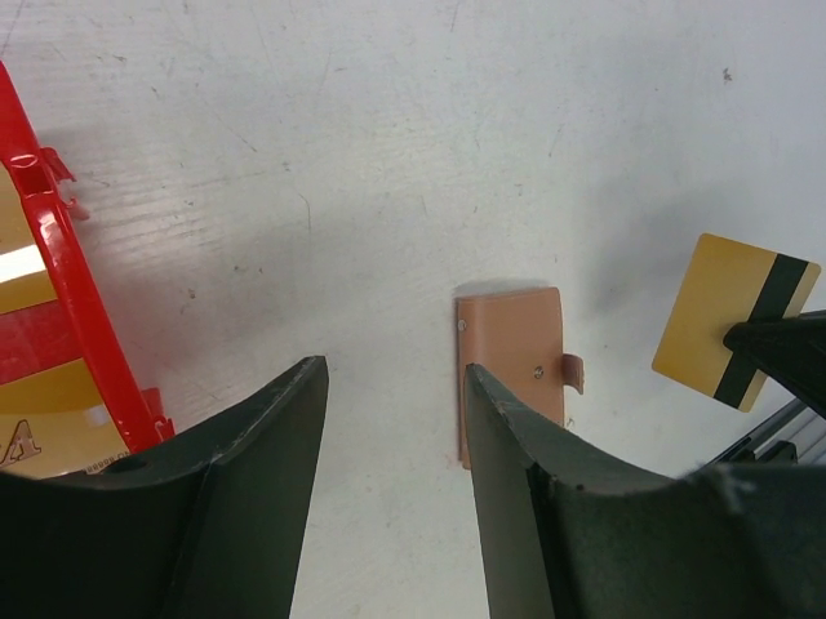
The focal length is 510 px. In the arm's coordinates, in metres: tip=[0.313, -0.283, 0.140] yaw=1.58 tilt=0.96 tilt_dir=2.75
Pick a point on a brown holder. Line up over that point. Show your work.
Brown holder: pixel (511, 329)
Going straight down, the gripper lands at: (283, 340)
Error right in the picture ≈ 0.132 m
Error up in the picture ≈ 0.005 m
Picture right, in the arm's axes = (cos(yaw), sin(yaw)) = (cos(1.58), sin(1.58)) = (-0.009, 1.000)
Picture up, in the arm's axes = (-sin(yaw), cos(yaw)) = (-1.000, -0.009)
Move = error right × picture right + error up × picture up = 0.132 × (-0.009, 1.000) + 0.005 × (-1.000, -0.009) = (-0.006, 0.132) m
New position = tip + move = (0.313, -0.283) + (-0.006, 0.132) = (0.307, -0.151) m
Length of the move = √((-0.006)² + 0.132²) = 0.132 m
Already lined up (within 0.02 m)? 0.132 ≥ 0.02, so no
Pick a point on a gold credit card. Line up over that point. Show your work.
Gold credit card: pixel (738, 283)
Going straight down, the gripper lands at: (283, 340)
Error right in the picture ≈ 0.197 m
Error up in the picture ≈ 0.032 m
Picture right, in the arm's axes = (cos(yaw), sin(yaw)) = (cos(1.58), sin(1.58)) = (-0.009, 1.000)
Picture up, in the arm's axes = (-sin(yaw), cos(yaw)) = (-1.000, -0.009)
Move = error right × picture right + error up × picture up = 0.197 × (-0.009, 1.000) + 0.032 × (-1.000, -0.009) = (-0.034, 0.197) m
New position = tip + move = (0.313, -0.283) + (-0.034, 0.197) = (0.279, -0.086) m
Length of the move = √((-0.034)² + 0.197²) = 0.200 m
Already lined up (within 0.02 m)? 0.200 ≥ 0.02, so no
